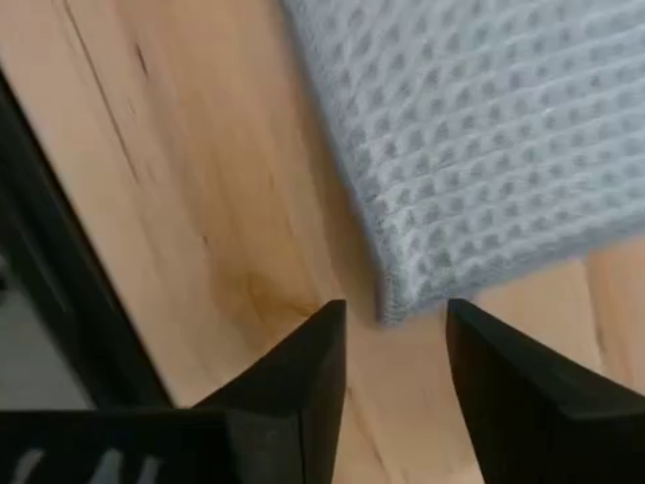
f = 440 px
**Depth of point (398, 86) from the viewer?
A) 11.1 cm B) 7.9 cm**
A)

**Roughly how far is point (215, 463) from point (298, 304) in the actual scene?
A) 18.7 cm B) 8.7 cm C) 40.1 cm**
B)

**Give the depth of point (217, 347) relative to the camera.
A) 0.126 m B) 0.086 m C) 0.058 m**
A)

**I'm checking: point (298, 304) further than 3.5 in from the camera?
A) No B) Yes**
B)

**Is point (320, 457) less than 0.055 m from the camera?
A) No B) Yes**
A)

